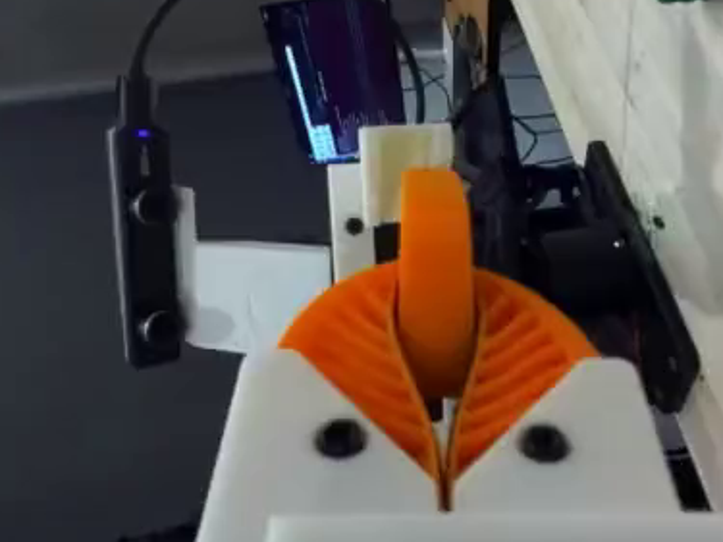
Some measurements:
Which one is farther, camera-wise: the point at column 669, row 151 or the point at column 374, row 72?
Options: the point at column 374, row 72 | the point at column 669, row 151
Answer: the point at column 374, row 72
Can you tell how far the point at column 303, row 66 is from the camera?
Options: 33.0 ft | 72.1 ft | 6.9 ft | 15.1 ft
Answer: 6.9 ft
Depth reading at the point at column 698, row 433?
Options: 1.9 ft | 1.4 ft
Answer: 1.4 ft
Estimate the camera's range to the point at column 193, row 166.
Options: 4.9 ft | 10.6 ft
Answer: 10.6 ft
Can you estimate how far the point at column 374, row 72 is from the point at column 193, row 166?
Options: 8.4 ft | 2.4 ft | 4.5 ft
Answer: 4.5 ft
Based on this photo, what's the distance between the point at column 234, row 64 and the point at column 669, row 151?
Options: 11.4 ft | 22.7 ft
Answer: 11.4 ft
